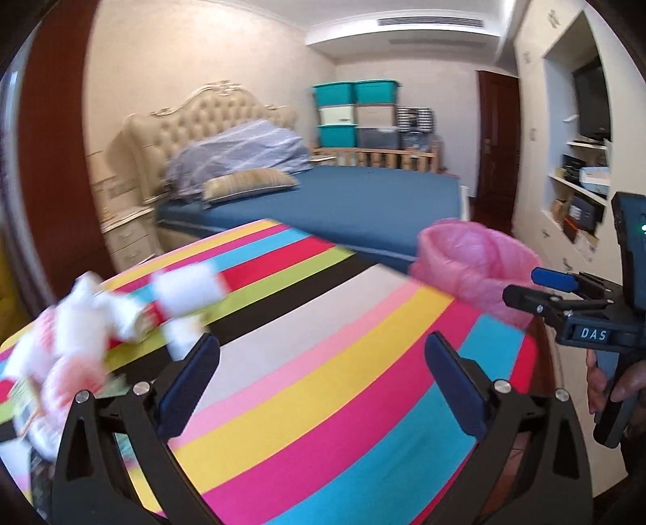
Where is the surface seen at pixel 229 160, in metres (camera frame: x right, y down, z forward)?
(-0.652, -0.738, 1.560)

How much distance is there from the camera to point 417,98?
296.0 centimetres

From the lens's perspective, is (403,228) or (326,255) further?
(403,228)

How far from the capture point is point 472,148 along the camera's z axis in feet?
9.492

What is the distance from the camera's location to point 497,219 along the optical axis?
2.627 meters

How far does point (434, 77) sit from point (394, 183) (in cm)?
281.3

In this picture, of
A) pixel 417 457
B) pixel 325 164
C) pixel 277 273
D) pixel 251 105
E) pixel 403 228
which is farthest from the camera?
pixel 325 164

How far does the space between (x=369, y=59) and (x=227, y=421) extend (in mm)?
4560

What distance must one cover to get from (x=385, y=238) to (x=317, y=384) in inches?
25.62

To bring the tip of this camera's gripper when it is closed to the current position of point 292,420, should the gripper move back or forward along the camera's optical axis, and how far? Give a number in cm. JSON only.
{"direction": "forward", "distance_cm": 2.8}

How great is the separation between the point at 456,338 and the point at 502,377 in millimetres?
67

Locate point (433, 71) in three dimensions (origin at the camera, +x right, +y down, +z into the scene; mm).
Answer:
(1651, -2890, 2587)

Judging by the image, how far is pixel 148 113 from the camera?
1.322 meters

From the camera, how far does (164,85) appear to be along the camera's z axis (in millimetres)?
1343

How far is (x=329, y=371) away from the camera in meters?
0.200

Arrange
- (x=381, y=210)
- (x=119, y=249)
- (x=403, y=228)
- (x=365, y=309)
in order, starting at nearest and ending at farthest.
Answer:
(x=365, y=309) → (x=403, y=228) → (x=381, y=210) → (x=119, y=249)

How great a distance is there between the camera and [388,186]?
54.77 inches

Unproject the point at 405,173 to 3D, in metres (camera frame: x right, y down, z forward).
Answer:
(0.674, -0.739, 1.832)

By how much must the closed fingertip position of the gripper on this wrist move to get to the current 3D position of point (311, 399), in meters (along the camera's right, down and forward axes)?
(-0.008, 0.071, 0.045)

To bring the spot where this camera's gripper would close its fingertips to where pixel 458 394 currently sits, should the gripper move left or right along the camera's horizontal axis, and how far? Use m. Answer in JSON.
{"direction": "right", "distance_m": 0.051}

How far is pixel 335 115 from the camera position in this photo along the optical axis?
298.7 centimetres

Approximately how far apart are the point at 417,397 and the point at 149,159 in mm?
2052

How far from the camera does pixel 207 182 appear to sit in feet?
4.208

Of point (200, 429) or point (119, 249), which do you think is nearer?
point (200, 429)

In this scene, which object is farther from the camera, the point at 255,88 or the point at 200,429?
the point at 255,88

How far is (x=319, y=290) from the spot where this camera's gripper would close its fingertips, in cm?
17.6

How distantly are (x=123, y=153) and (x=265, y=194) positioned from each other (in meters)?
1.248
